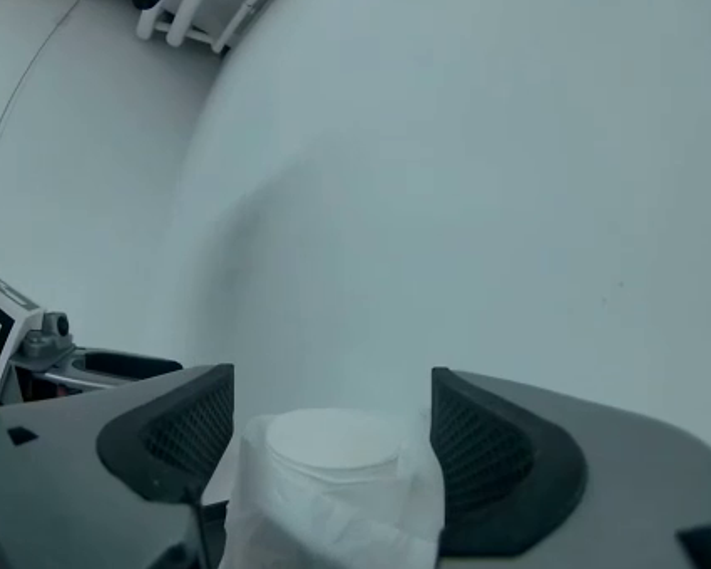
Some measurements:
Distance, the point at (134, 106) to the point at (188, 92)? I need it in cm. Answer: 29.8 centimetres
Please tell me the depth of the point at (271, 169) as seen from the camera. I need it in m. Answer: 0.269 metres
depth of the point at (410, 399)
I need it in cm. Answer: 13.0 centimetres
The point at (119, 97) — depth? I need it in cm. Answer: 64.4 centimetres
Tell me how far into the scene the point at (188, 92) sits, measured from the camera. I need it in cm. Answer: 88.9 centimetres
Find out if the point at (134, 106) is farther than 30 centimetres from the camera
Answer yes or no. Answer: Yes
